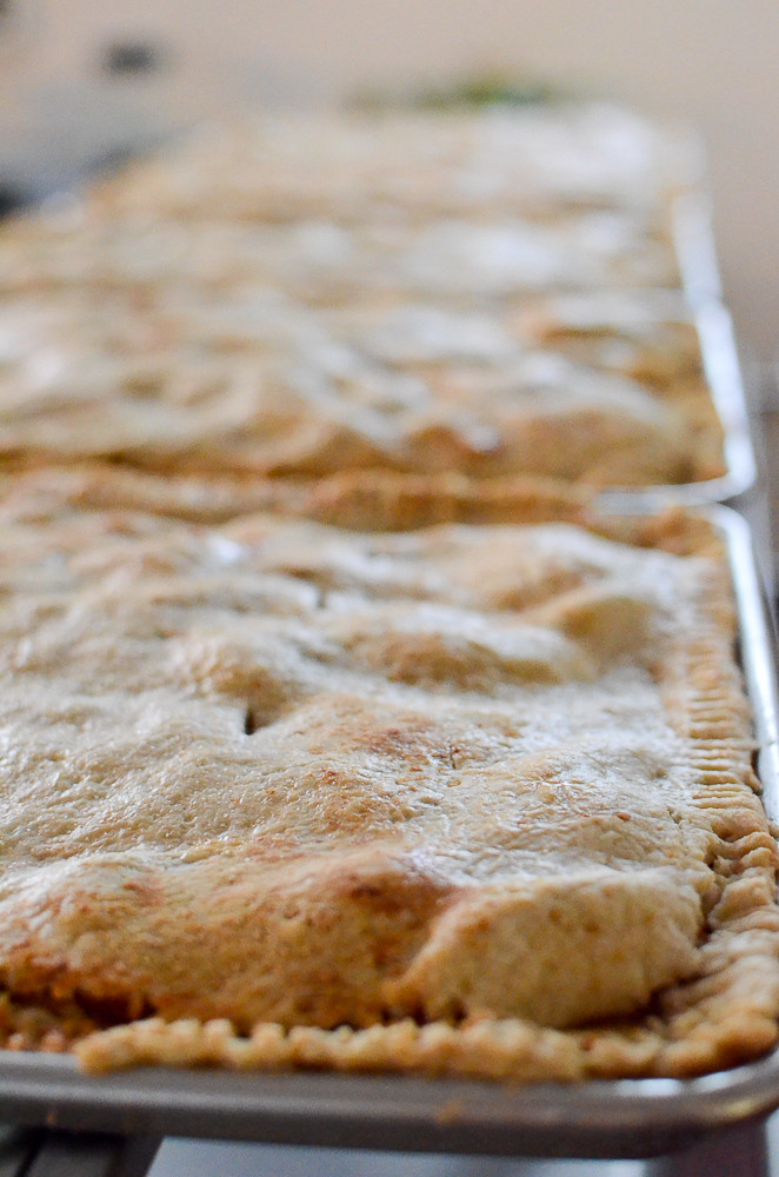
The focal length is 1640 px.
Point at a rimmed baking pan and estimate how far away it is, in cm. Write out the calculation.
Pixel: (728, 418)
Edge pixels: (684, 505), (728, 314)
Span in pixels = sqrt((728 - 684)^2 + (505 - 314)^2) = 196 px
Actual span: about 10.0 cm
Distance from the camera = focal length * actual span / span in pixels = 1640 * 10.0 / 196 = 83.7 cm
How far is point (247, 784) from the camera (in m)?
0.595
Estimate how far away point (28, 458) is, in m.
0.823
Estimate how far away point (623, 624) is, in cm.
68.6
